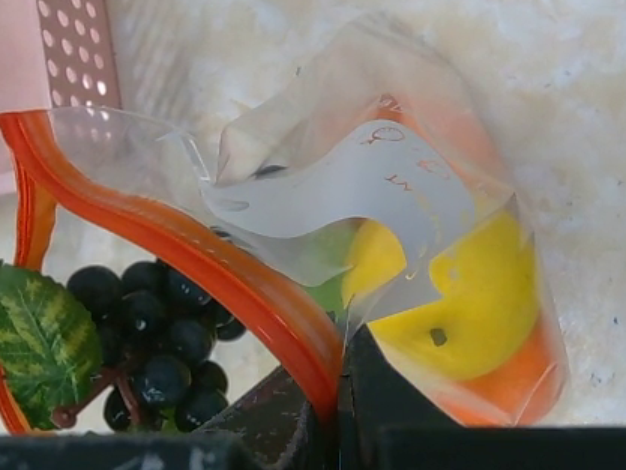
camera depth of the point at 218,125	14.0 inches
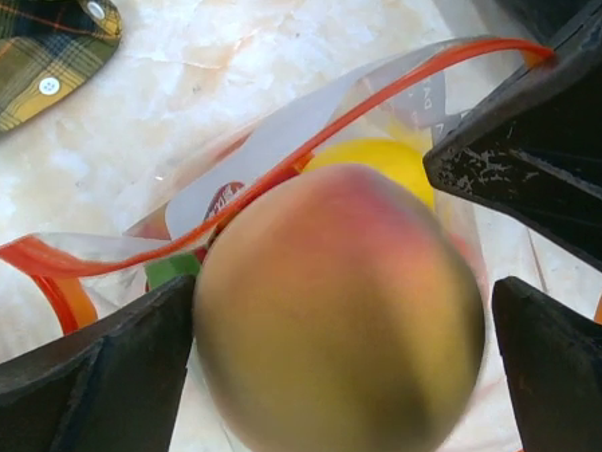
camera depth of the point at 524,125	4.4 inches
